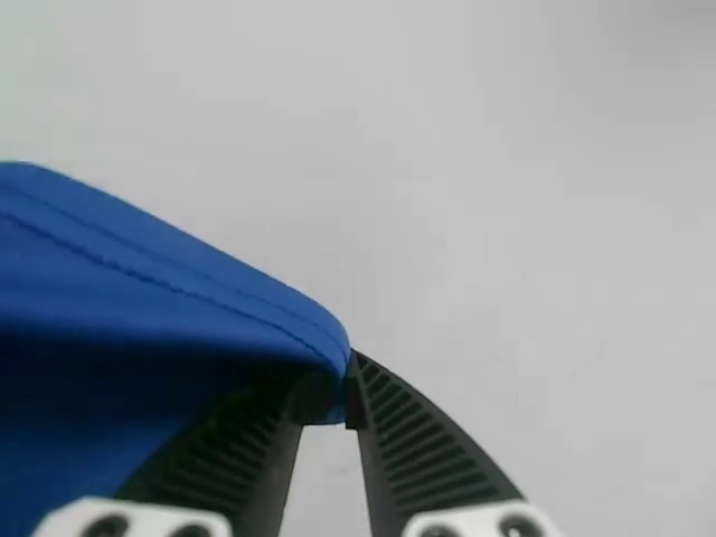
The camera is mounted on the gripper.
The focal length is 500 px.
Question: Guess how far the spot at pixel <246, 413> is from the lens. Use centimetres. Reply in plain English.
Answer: Seen from the camera, the spot at pixel <246, 413> lies at a depth of 10.1 cm.

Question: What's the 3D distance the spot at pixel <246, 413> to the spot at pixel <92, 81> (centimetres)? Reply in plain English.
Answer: The actual distance between the spot at pixel <246, 413> and the spot at pixel <92, 81> is close to 32.2 cm.

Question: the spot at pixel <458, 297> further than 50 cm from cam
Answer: No

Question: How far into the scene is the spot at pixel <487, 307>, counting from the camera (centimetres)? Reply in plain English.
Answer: The spot at pixel <487, 307> is at a depth of 36.7 cm.

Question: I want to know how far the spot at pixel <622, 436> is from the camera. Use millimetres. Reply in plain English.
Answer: From where the picture was taken, the spot at pixel <622, 436> is about 354 mm away.

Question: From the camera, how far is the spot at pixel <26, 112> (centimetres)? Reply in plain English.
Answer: The distance from the camera to the spot at pixel <26, 112> is 33.0 cm.

